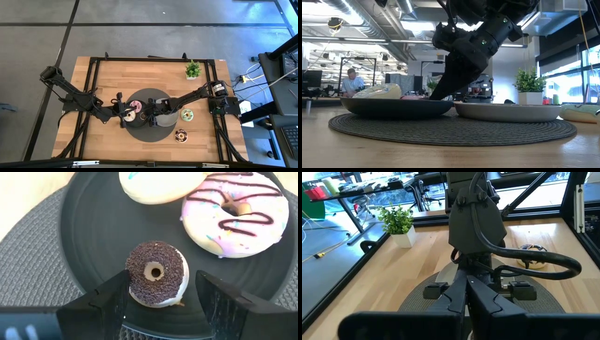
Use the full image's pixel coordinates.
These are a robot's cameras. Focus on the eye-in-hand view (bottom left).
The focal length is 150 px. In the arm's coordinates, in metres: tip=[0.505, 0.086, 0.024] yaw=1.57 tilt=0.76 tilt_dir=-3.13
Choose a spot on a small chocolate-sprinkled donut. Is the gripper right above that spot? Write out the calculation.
Small chocolate-sprinkled donut: at (157, 279)
Spot straight below the gripper: (163, 282)
Offset right in the image ~ -0.004 m
Offset up in the image ~ 0.000 m
Image right, in the arm's axes = (cos(yaw), sin(yaw)) = (cos(1.57), sin(1.57)) = (0.001, 1.000)
Image up, in the arm's axes = (-sin(yaw), cos(yaw)) = (-1.000, 0.001)
Move = offset right * image right + offset up * image up = -0.004 * (0.001, 1.000) + 0.000 * (-1.000, 0.001) = (0.000, -0.004) m
New position = tip + move = (0.505, 0.086) + (0.000, -0.004) = (0.505, 0.082) m
Length of the move = sqrt(0.000**2 + (-0.004)**2) = 0.004 m
Lined up (within 0.02 m)? 0.004 < 0.02, so yes
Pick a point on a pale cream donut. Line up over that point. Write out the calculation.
Pale cream donut: at (161, 183)
Spot straight below the gripper: (163, 282)
Offset right in the image ~ -0.001 m
Offset up in the image ~ 0.069 m
Image right, in the arm's axes = (cos(yaw), sin(yaw)) = (cos(1.57), sin(1.57)) = (0.001, 1.000)
Image up, in the arm's axes = (-sin(yaw), cos(yaw)) = (-1.000, 0.001)
Move = offset right * image right + offset up * image up = -0.001 * (0.001, 1.000) + 0.069 * (-1.000, 0.001) = (-0.069, -0.001) m
New position = tip + move = (0.505, 0.086) + (-0.069, -0.001) = (0.436, 0.085) m
Length of the move = sqrt((-0.069)**2 + (-0.001)**2) = 0.069 m
Lined up already (within 0.02 m)? 0.069 >= 0.02, so no
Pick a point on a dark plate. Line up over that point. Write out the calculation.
Dark plate: at (88, 242)
Spot straight below the gripper: (163, 282)
Offset right in the image ~ -0.065 m
Offset up in the image ~ 0.039 m
Image right, in the arm's axes = (cos(yaw), sin(yaw)) = (cos(1.57), sin(1.57)) = (0.001, 1.000)
Image up, in the arm's axes = (-sin(yaw), cos(yaw)) = (-1.000, 0.001)
Move = offset right * image right + offset up * image up = -0.065 * (0.001, 1.000) + 0.039 * (-1.000, 0.001) = (-0.039, -0.065) m
New position = tip + move = (0.505, 0.086) + (-0.039, -0.065) = (0.466, 0.021) m
Length of the move = sqrt((-0.039)**2 + (-0.065)**2) = 0.076 m
Lined up already (within 0.02 m)? 0.076 >= 0.02, so no
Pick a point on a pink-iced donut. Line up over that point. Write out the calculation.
Pink-iced donut: at (235, 211)
Spot straight below the gripper: (163, 282)
Offset right in the image ~ 0.069 m
Offset up in the image ~ 0.066 m
Image right, in the arm's axes = (cos(yaw), sin(yaw)) = (cos(1.57), sin(1.57)) = (0.001, 1.000)
Image up, in the arm's axes = (-sin(yaw), cos(yaw)) = (-1.000, 0.001)
Move = offset right * image right + offset up * image up = 0.069 * (0.001, 1.000) + 0.066 * (-1.000, 0.001) = (-0.066, 0.069) m
New position = tip + move = (0.505, 0.086) + (-0.066, 0.069) = (0.439, 0.155) m
Length of the move = sqrt((-0.066)**2 + 0.069**2) = 0.095 m
Lined up already (within 0.02 m)? 0.095 >= 0.02, so no
